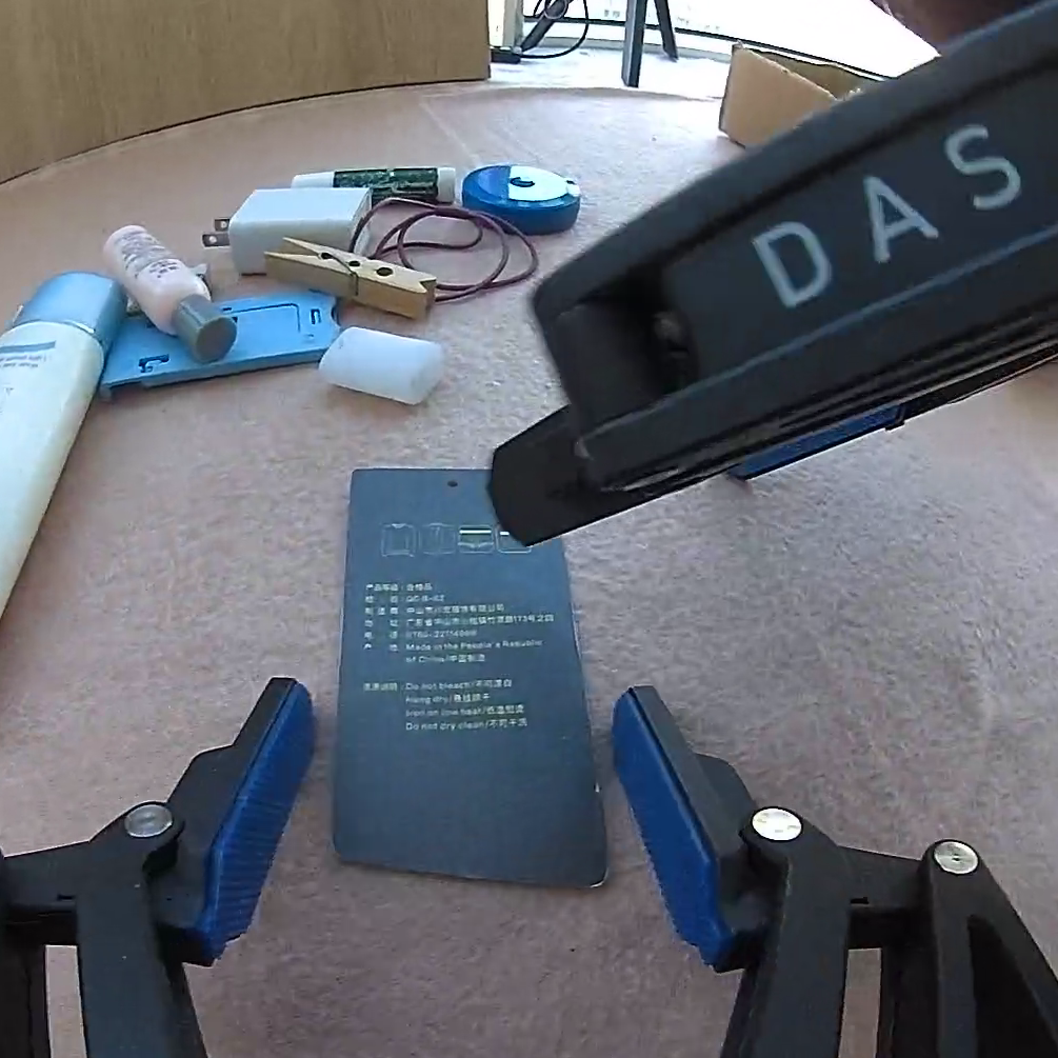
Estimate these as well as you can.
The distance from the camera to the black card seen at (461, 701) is 125 mm.
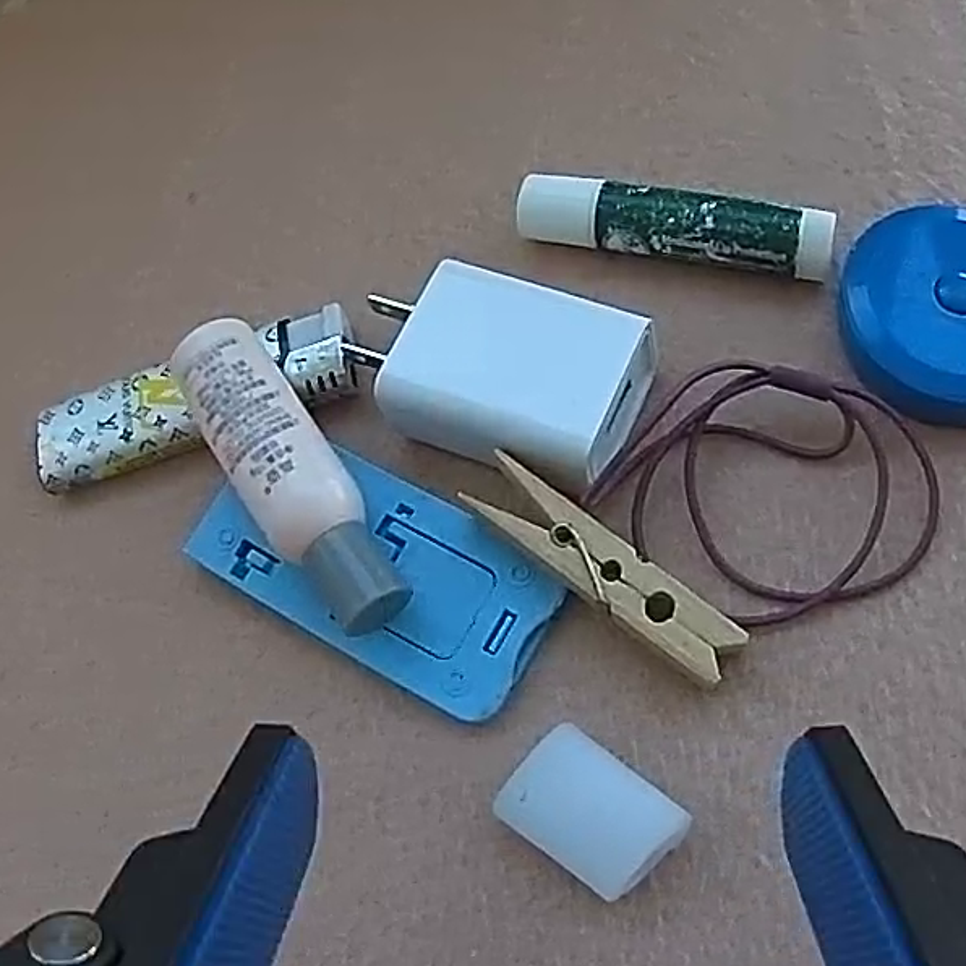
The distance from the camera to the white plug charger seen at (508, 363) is 192 mm.
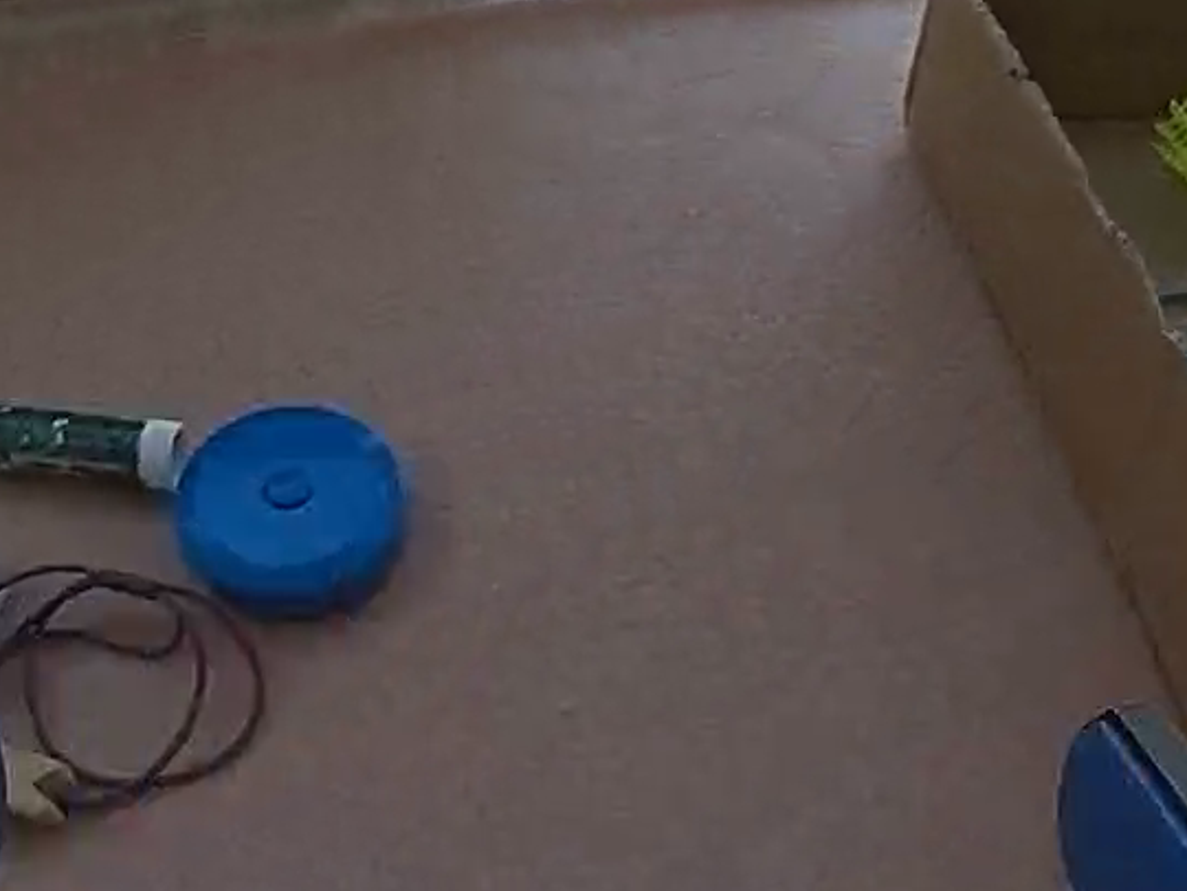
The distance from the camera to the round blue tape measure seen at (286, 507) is 279 mm.
